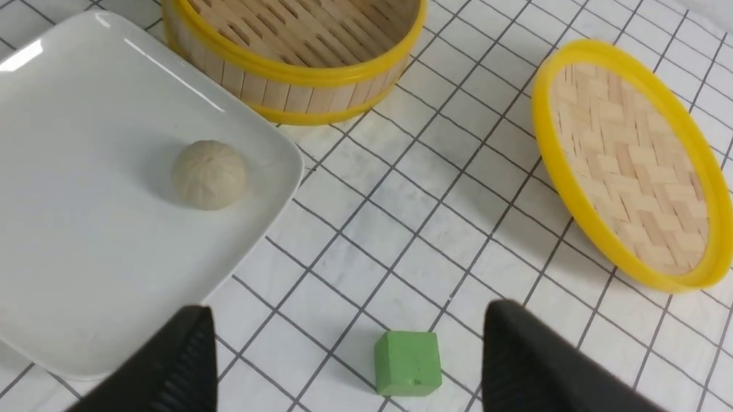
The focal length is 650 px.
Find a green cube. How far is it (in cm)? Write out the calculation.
Pixel: (409, 369)
Edges: (375, 363), (440, 363)
Apparent span = 440 - 375 = 65 px
Physical span ~ 4.3 cm
Distance from the camera = focal length * physical span / apparent span = 650 * 4.3 / 65 = 43.0 cm
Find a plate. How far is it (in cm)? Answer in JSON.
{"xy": [13, 186], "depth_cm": 46.1}
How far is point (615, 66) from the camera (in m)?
0.595
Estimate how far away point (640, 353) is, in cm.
49.6
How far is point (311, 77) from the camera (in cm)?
49.7
